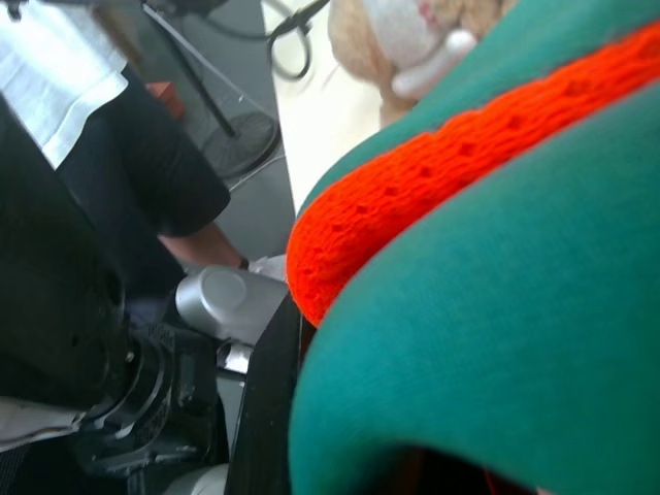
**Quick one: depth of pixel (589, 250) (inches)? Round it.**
2 in

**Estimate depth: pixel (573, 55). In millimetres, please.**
49 mm

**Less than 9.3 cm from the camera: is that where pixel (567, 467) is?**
yep

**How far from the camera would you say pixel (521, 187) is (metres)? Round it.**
0.05 m

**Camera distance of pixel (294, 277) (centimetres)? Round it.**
7 cm

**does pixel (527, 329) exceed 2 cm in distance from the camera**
yep

